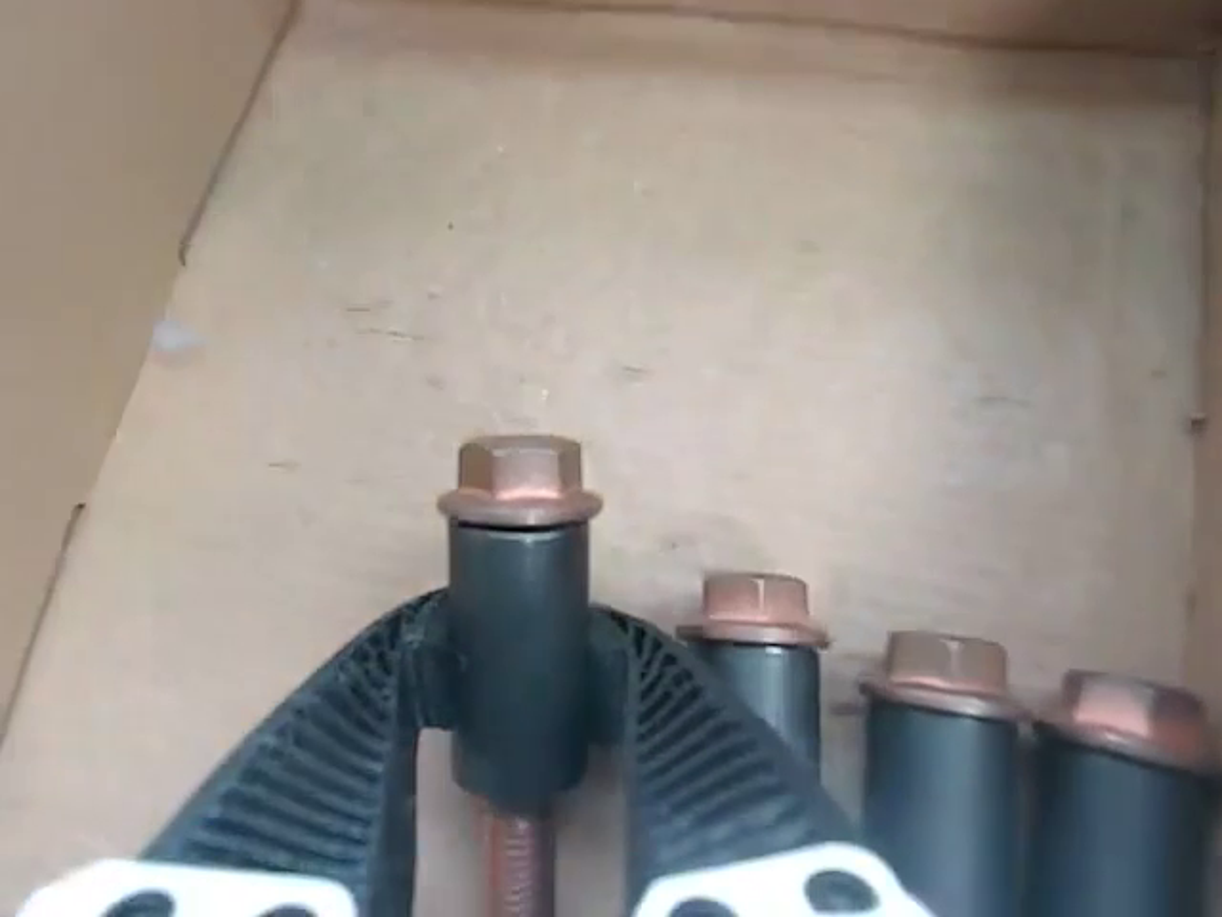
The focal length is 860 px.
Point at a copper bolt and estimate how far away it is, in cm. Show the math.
Pixel: (520, 482)
Edges: (519, 436), (519, 526)
Span in the image = 526 - 436 = 90 px
Physical span ≈ 1.2 cm
Distance from the camera = focal length * physical span / span in the image = 860 * 1.2 / 90 = 11.5 cm
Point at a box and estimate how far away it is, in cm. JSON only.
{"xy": [850, 276], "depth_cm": 15.8}
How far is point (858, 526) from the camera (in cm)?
14.5
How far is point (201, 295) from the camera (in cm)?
18.3
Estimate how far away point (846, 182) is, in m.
0.164
